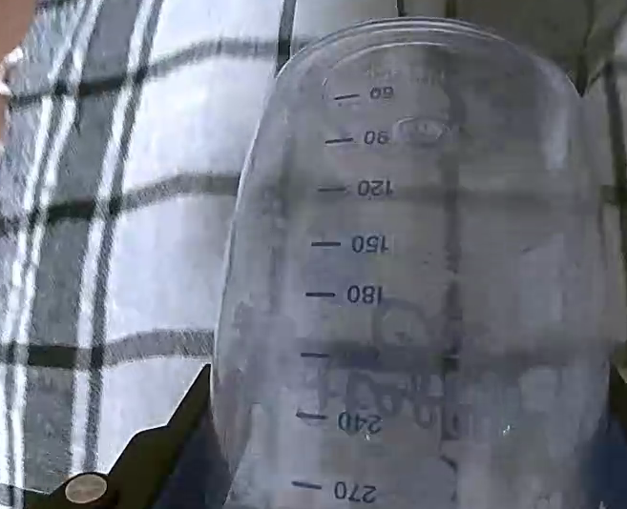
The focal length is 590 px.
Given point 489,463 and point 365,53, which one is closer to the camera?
point 489,463

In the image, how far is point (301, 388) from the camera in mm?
87

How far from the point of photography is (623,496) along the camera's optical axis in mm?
78

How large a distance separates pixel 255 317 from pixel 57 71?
186mm

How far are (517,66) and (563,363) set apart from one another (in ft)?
0.203

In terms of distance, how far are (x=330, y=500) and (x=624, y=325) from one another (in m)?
0.131

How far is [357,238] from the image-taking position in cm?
9.1

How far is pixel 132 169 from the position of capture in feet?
0.681

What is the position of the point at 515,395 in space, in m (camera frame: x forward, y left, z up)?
(0.082, -0.029, -0.021)

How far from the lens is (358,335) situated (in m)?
0.086

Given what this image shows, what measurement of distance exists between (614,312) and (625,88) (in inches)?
3.32

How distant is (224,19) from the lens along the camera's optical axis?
0.714 ft

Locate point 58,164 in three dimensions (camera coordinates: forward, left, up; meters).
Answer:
(0.213, 0.101, 0.033)

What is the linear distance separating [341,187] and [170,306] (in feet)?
0.375

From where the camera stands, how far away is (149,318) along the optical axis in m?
0.193

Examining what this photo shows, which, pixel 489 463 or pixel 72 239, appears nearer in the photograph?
pixel 489 463

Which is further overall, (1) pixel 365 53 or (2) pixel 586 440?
(1) pixel 365 53

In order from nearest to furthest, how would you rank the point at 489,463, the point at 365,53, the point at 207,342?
the point at 489,463 < the point at 365,53 < the point at 207,342

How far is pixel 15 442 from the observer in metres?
0.190

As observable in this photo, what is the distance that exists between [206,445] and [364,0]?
0.582 feet

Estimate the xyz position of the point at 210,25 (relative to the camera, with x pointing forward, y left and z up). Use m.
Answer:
(0.218, 0.043, 0.089)

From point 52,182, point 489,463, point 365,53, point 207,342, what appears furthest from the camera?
point 52,182

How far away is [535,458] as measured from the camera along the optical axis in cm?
7.9
